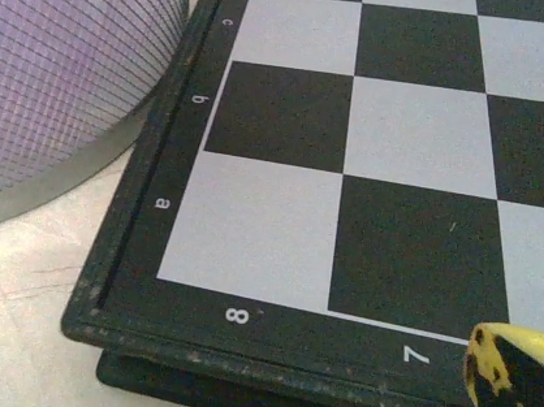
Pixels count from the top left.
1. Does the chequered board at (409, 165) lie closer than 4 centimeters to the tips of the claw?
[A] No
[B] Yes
A
